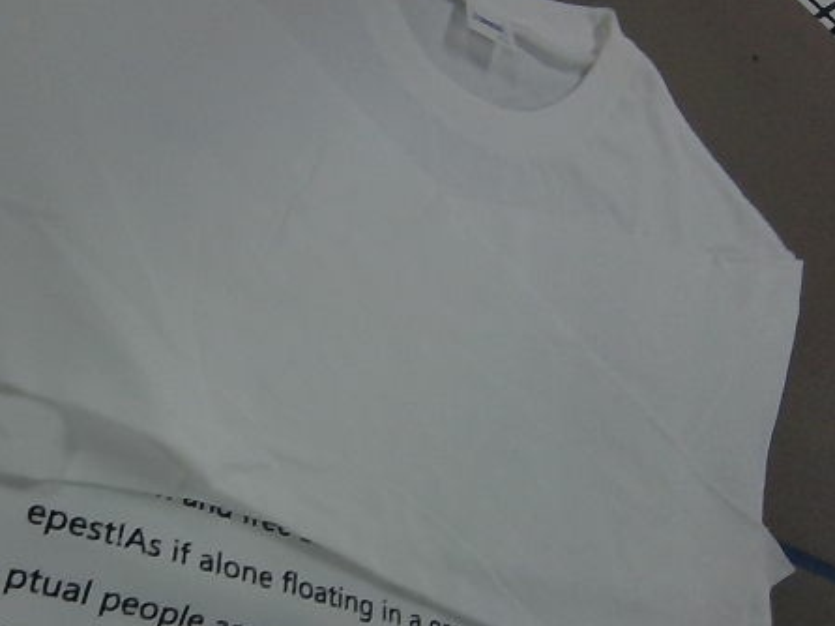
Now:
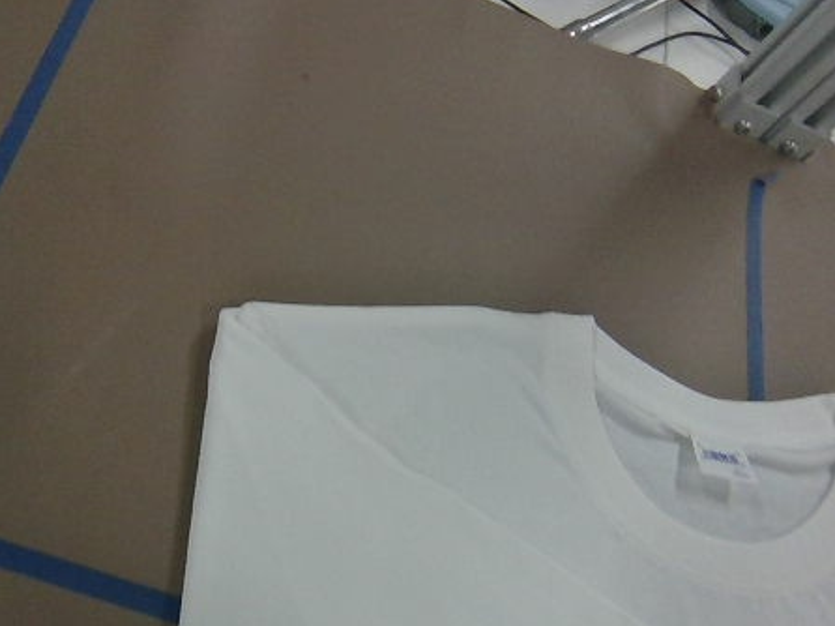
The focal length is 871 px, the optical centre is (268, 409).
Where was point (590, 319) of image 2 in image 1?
out of view
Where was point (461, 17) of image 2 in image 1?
out of view
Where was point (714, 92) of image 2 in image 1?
out of view
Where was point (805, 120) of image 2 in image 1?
out of view
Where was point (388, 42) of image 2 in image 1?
out of view
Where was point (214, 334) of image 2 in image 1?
out of view
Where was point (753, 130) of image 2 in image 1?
out of view
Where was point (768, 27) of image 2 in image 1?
out of view
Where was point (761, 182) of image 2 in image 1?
out of view
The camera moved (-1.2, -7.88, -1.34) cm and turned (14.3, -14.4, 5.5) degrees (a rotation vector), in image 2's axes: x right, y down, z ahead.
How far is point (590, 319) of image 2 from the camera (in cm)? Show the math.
Same point in image 1: out of view, so can't triangulate
Estimated depth ≈ 45.0 cm
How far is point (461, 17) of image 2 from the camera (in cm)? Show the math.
Same point in image 1: out of view, so can't triangulate
Estimated depth ≈ 51.7 cm
